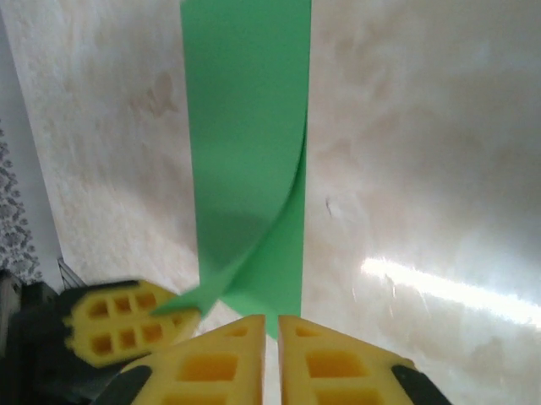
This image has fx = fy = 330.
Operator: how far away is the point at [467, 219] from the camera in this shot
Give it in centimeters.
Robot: 11.1
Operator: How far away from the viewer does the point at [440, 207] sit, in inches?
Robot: 4.6
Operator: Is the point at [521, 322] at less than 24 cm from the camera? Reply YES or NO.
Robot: YES
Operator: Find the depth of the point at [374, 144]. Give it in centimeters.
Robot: 12.9
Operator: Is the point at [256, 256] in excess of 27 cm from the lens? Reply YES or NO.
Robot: NO
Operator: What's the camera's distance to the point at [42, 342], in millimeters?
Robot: 156
